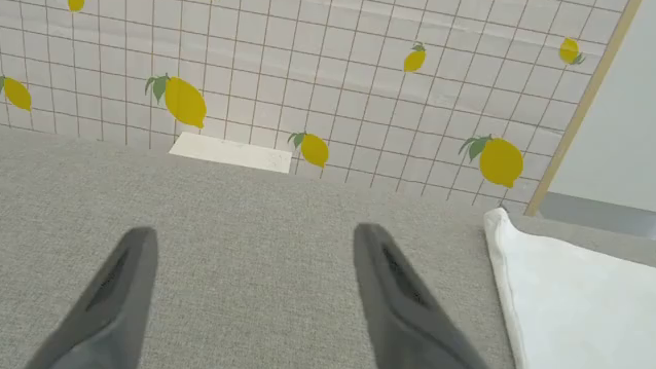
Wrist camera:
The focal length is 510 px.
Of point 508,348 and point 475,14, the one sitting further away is point 475,14.
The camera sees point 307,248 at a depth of 34.5 cm.
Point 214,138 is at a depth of 94.8 cm.
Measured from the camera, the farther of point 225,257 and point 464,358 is point 225,257.
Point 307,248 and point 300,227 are 2.5 cm apart.
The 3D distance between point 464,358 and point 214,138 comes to 91.1 cm.
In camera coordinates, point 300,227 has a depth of 36.6 cm.
